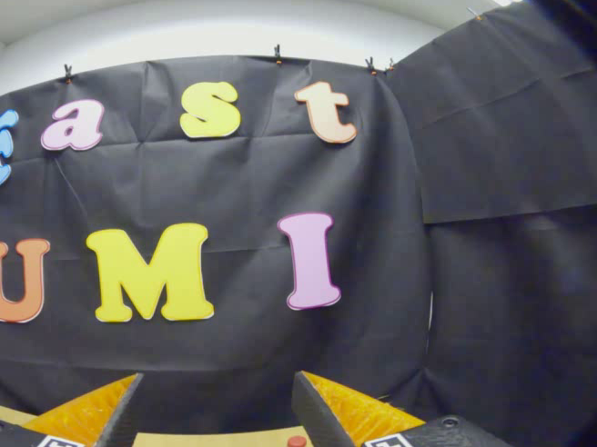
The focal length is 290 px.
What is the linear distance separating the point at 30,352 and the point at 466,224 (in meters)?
1.55

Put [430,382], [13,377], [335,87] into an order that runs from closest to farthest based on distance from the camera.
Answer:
[13,377] → [430,382] → [335,87]

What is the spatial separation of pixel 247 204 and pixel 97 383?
80.0 centimetres

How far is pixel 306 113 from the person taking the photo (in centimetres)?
103.8

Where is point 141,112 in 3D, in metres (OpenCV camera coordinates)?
(-0.512, -0.467, 0.848)

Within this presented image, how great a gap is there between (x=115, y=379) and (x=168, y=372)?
0.18 meters

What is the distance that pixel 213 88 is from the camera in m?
0.96

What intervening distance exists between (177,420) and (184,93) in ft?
4.22

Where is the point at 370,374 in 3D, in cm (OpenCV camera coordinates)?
(28.4, 57.6, 86.5)

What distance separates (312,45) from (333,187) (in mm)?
892

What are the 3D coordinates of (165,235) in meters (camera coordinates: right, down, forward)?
(-0.379, 0.036, 0.779)

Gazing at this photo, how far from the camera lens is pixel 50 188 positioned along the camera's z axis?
686mm

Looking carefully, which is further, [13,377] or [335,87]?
[335,87]

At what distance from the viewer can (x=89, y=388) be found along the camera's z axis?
578mm

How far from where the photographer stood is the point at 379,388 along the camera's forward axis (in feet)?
2.82

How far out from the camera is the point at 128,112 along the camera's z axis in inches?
32.89

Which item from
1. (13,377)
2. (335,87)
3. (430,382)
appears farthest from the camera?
(335,87)

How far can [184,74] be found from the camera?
94.0 centimetres

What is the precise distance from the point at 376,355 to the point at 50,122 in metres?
1.53

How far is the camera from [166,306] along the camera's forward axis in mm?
732

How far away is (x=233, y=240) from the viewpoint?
0.84m

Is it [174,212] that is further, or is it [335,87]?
[335,87]

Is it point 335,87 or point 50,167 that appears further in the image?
point 335,87
